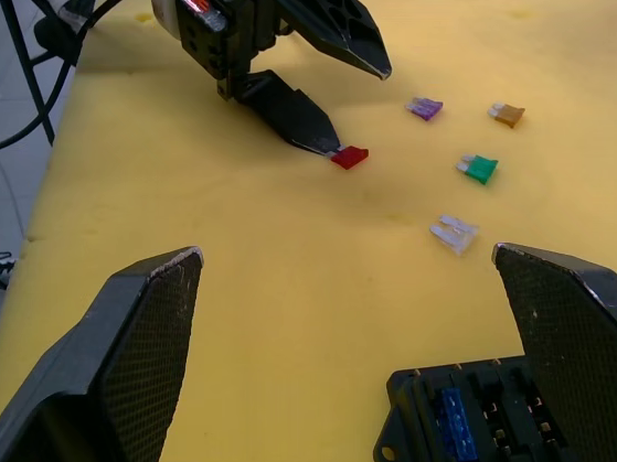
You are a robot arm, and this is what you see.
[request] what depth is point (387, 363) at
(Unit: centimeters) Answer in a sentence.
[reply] The camera is 16.2 cm from point (387, 363).
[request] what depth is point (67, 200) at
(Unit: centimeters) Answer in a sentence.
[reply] The camera is 20.3 cm from point (67, 200).
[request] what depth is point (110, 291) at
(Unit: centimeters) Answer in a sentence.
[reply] The camera is 7.2 cm from point (110, 291).
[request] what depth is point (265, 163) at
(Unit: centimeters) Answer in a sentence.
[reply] The camera is 22.5 cm from point (265, 163).
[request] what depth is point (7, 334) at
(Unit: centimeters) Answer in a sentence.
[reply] The camera is 16.1 cm from point (7, 334).
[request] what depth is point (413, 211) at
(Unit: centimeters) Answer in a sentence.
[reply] The camera is 21.2 cm from point (413, 211).
